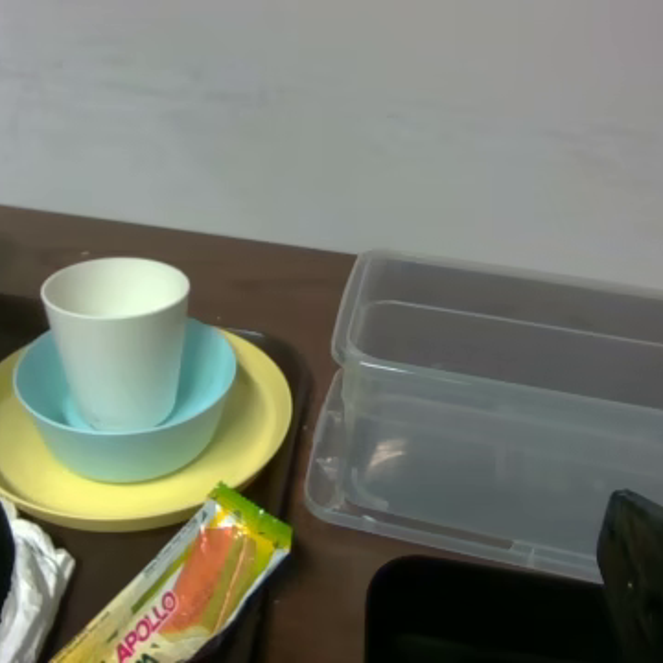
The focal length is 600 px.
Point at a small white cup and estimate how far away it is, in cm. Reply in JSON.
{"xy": [116, 297], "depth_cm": 34.5}
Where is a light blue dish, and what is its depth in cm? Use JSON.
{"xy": [124, 457], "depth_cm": 30.1}
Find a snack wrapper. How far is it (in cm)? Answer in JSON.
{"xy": [170, 614], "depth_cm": 24.3}
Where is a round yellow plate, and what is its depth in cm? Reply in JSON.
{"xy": [80, 503], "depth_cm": 30.1}
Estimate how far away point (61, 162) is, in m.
0.617
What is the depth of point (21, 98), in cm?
59.3
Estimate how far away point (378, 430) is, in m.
0.281
